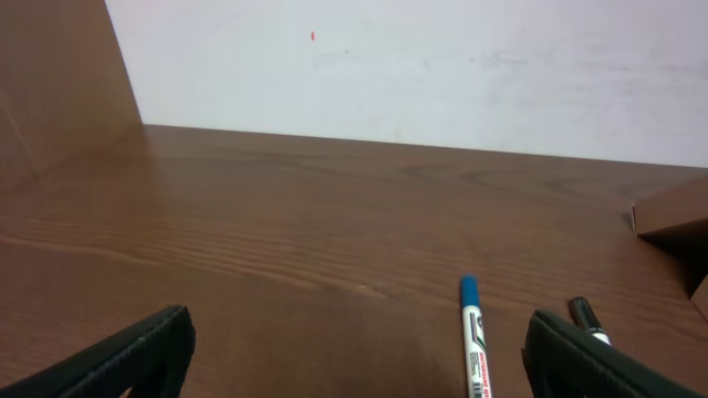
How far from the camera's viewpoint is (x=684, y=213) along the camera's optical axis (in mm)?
348

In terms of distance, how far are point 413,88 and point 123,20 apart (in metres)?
0.525

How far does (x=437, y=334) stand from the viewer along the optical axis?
291 mm

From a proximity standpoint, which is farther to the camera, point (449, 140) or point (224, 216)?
point (449, 140)

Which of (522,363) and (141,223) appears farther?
(141,223)

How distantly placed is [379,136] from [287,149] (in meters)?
0.163

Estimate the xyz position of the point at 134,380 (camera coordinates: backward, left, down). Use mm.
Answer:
(-72, 45, 37)

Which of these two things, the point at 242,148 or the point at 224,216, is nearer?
the point at 224,216

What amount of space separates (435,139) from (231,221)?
0.360m

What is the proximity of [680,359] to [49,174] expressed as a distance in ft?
2.603

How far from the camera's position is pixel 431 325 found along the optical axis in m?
0.299

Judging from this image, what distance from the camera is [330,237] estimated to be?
0.406 metres

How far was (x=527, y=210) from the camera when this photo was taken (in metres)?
0.446

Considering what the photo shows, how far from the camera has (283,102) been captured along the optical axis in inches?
25.19

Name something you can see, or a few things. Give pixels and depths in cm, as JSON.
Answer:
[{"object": "pale wall", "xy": [444, 66], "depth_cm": 54.8}, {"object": "black marker", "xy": [590, 316], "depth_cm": 29.1}, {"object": "blue marker", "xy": [474, 338], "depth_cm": 26.9}]

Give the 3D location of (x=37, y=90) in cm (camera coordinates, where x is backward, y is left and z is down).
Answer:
(-53.3, 47.9, -16.5)

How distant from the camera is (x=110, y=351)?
0.067m

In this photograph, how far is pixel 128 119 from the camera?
2.300ft
